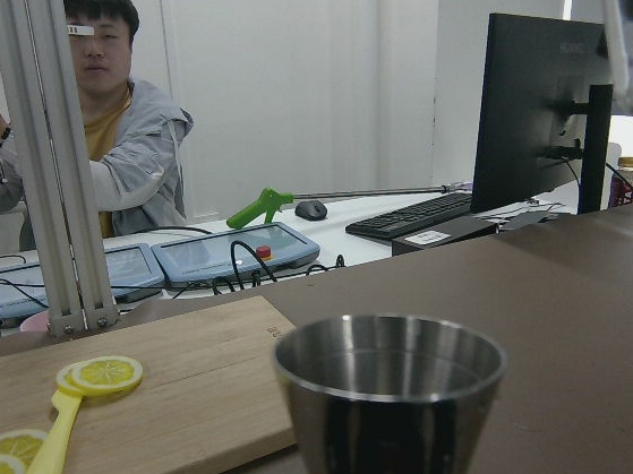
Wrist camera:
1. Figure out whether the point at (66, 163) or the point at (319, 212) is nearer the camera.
the point at (66, 163)
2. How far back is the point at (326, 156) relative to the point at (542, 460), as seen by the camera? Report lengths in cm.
about 254.5 centimeters
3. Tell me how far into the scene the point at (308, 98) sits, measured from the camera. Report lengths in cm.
about 278.5 centimeters
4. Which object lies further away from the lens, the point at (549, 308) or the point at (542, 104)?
the point at (542, 104)
